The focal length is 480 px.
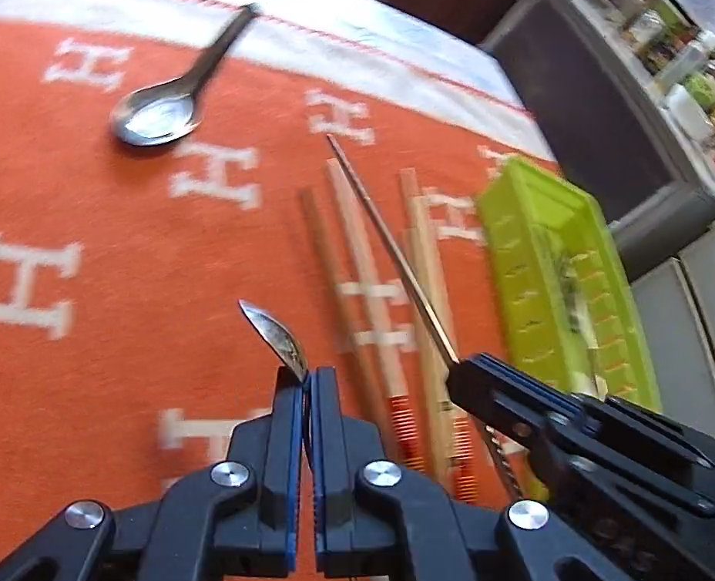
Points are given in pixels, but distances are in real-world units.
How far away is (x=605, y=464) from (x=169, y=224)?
0.671ft

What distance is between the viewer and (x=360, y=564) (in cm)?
7.1

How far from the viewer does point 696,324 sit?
0.610m

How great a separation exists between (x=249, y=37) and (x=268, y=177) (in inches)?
5.42

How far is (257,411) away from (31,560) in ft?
0.474

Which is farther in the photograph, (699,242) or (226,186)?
(699,242)

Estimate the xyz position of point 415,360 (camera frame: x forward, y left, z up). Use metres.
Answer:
(0.253, -0.031, -0.037)

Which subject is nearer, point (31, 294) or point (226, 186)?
point (31, 294)

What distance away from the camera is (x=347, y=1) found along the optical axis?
1.397ft

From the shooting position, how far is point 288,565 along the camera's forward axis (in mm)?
70

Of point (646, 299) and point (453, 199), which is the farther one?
point (646, 299)

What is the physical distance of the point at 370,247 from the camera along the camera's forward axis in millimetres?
272

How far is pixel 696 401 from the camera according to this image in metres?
0.587

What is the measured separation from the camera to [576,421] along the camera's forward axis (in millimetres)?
158

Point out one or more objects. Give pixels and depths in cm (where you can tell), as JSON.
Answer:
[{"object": "small shiny metal spoon", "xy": [273, 334]}, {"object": "dark-handled metal spoon", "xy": [166, 106], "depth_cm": 23.1}]

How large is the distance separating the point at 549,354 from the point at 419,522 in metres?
0.222

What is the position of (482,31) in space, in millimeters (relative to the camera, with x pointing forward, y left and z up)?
(1012, -323, 624)

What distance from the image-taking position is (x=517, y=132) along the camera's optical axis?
1.536 ft
